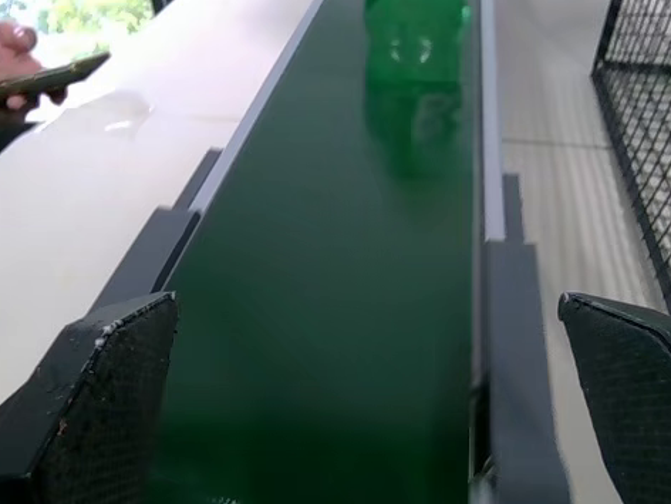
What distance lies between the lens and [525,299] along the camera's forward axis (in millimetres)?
136

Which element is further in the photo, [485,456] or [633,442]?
[485,456]

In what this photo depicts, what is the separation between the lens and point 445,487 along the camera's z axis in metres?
0.109

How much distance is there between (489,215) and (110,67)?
1.297 ft

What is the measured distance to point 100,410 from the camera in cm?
6.7

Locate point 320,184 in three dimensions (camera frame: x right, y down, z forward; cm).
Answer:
(-0.5, -2.1, 17.4)

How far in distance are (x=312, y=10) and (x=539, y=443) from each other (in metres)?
0.240

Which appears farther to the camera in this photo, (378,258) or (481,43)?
(481,43)

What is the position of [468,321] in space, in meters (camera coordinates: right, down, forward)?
(0.032, 0.017, 0.138)

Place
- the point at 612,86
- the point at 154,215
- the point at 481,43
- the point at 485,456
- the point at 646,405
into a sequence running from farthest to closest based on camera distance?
the point at 612,86 > the point at 481,43 > the point at 154,215 > the point at 485,456 > the point at 646,405

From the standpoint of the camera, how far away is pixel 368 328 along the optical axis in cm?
13.7

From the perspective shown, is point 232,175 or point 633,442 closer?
point 633,442

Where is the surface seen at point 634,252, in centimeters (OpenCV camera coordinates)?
(13.9, 0.0, 26.2)

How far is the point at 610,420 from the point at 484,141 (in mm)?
130

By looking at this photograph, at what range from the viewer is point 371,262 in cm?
14.9

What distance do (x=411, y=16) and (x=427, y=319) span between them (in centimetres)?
19.2

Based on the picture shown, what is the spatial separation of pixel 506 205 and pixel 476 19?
0.463 feet

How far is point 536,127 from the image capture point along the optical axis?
345mm

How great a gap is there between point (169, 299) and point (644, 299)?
21.5 cm

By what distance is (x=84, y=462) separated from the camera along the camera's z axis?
6.3 centimetres

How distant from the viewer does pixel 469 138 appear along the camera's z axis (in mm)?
199

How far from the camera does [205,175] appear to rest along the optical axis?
18.3cm

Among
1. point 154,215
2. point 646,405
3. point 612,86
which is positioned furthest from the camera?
point 612,86
